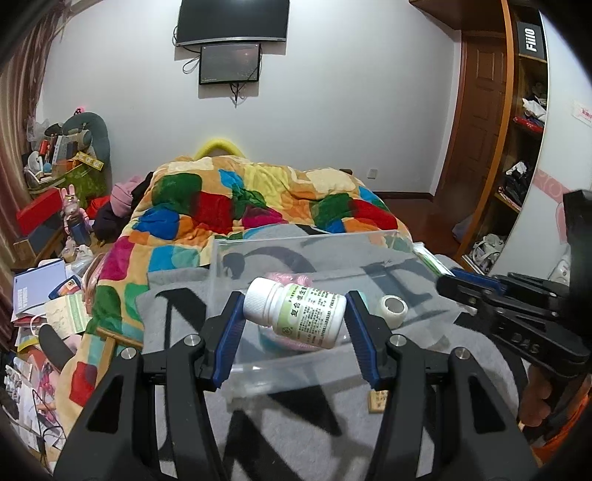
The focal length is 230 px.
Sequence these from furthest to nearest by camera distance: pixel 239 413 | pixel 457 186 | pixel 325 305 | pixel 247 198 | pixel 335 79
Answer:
pixel 457 186 → pixel 335 79 → pixel 247 198 → pixel 239 413 → pixel 325 305

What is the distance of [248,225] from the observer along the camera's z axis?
2.272 feet

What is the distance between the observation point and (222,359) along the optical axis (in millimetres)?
73

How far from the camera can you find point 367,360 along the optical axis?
74mm

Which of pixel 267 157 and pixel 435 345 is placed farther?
pixel 267 157

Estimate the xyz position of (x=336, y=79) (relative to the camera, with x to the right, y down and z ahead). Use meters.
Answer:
(0.304, -1.207, 1.394)

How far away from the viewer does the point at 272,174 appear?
0.830 metres

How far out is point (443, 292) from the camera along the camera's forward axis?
15.1 centimetres

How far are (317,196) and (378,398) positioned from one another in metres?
0.720

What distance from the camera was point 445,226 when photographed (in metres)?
1.810

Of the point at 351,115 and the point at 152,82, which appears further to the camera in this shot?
the point at 351,115

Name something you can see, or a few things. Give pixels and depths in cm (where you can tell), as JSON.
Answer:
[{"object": "white pill bottle", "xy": [296, 313], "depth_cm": 10.3}, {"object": "brown eraser block", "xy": [378, 402], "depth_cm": 16.0}, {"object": "colourful quilt", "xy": [259, 200], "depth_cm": 78.1}, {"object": "clear plastic bin", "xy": [222, 259]}, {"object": "white tape roll", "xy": [393, 307], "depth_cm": 25.6}]

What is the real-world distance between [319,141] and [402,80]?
98.3 centimetres

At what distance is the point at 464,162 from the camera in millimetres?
1704

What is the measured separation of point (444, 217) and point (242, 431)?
2.447 m

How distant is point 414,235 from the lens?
64.60 inches

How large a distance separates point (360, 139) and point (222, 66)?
124.6 cm

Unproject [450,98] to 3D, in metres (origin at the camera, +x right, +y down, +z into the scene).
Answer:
(1.623, -1.479, 1.618)
